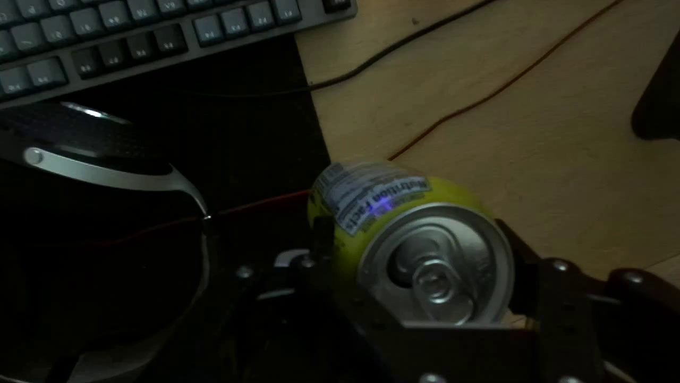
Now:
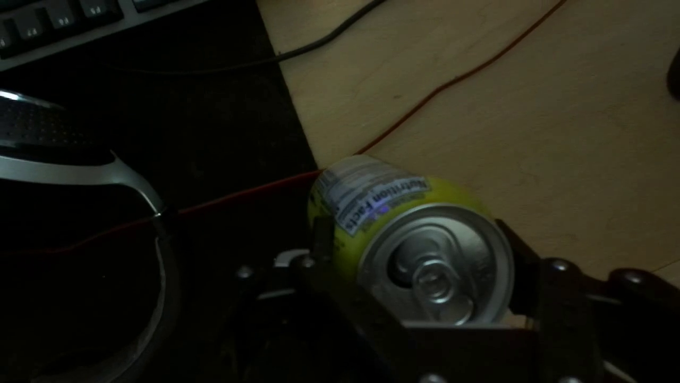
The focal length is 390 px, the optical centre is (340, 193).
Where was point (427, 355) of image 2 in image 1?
on the gripper
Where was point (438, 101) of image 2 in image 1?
[442, 130]
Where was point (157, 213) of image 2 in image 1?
[207, 215]
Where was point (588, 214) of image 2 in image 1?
[563, 230]
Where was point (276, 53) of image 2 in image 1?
[309, 83]
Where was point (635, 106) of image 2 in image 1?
[605, 141]
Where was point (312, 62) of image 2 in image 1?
[338, 92]
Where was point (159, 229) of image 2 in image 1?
[206, 229]
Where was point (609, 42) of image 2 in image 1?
[586, 87]
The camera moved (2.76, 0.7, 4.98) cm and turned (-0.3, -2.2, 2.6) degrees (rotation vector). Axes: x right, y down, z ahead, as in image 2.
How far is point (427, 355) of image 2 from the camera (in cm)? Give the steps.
Same point in image 1: it moves with the camera, so can't triangulate
Depth by eye ≈ 7.5 cm
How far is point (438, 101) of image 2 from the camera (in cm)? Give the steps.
Same point in image 1: (442, 130)
Lens distortion: small
Corrected for the turn = (442, 130) rotated by (0.3, 2.2, -2.6) degrees = (455, 122)
Parallax in y = 122 - 101 = 21 px
Pixels from centre = 122 - 193 = -71 px
Depth = (focal length · move down - pixels from centre · move ahead) / parallax = (390 · 0.7 - (-71) · 4.98) / 21 = (273 - (-353.58)) / 21 = 626.58 / 21 = 29.8 cm
